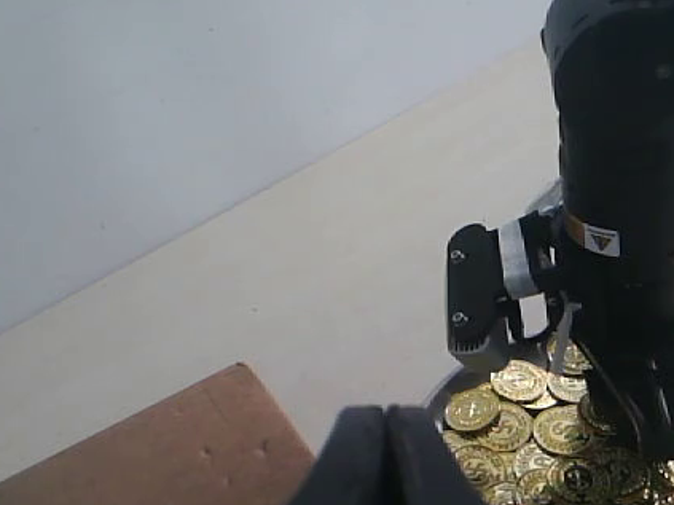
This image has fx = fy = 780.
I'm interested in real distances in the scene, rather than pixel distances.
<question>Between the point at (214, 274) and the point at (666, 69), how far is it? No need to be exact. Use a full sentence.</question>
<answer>Going straight from the point at (666, 69) to the point at (214, 274) covers 46 cm.</answer>
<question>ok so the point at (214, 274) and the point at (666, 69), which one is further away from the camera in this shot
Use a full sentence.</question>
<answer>Out of the point at (214, 274) and the point at (666, 69), the one further from the camera is the point at (214, 274).</answer>
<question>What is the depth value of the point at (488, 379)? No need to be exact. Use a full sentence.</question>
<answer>The point at (488, 379) sits 49 cm from the camera.</answer>
